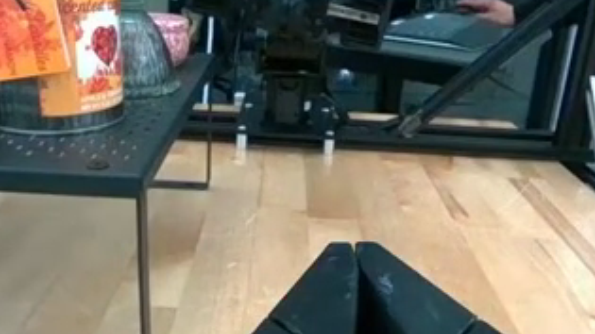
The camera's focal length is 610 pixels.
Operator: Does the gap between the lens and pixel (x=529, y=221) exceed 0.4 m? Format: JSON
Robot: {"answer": true}
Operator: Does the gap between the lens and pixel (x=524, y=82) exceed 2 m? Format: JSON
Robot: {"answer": false}
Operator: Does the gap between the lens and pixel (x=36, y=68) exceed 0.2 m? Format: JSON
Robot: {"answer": true}
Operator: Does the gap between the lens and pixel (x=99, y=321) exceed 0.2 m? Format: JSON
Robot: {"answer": true}
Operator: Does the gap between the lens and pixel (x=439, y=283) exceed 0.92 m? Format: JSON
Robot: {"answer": false}
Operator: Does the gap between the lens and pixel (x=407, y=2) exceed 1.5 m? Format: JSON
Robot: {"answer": false}
